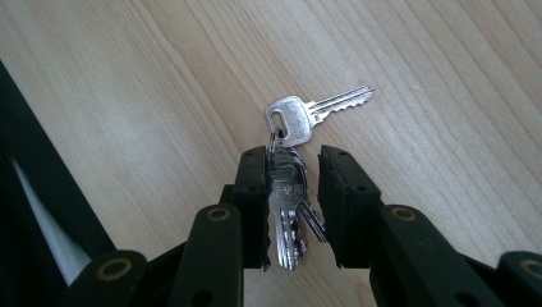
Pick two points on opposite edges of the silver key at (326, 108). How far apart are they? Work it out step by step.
True size ≈ 5.1 cm
Opposite edges: (269, 128), (371, 94)
Size in pixels = √((371 - 269)² + (128 - 94)²) = 108 px
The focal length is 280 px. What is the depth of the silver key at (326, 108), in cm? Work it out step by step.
Distance = focal length × true size / size in pixels = 280 × 5.1 / 108 = 13.2 cm
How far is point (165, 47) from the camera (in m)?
0.145
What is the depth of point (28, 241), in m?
0.218
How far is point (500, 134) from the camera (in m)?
0.124
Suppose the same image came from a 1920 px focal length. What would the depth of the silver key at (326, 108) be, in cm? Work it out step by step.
Distance = focal length × true size / size in pixels = 1920 × 5.1 / 108 = 90.7 cm
